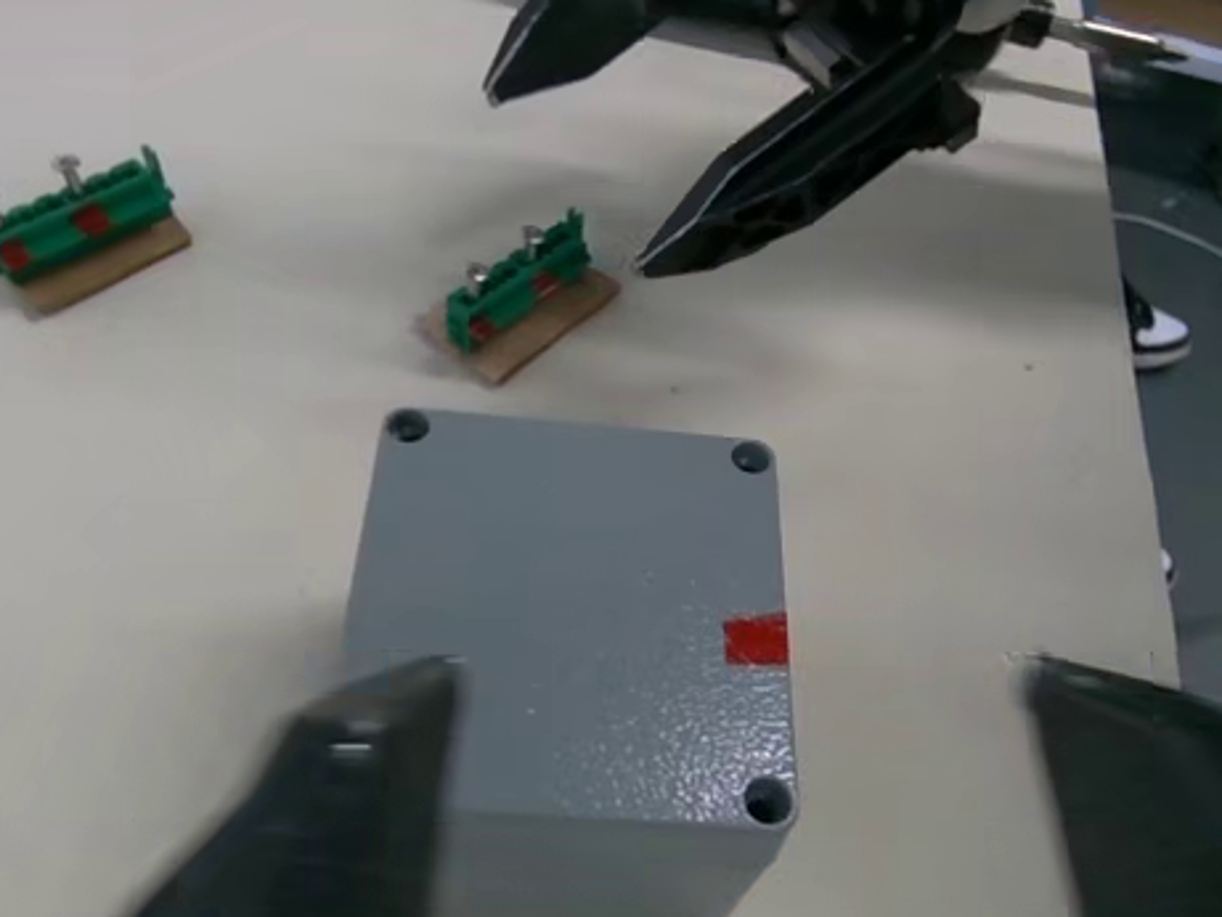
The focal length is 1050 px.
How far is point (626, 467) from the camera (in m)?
0.19
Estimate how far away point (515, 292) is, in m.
0.27
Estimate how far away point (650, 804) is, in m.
0.15
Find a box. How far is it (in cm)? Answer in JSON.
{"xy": [595, 568], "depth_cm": 17.5}
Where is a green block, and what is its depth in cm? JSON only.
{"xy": [123, 200], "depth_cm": 25.9}
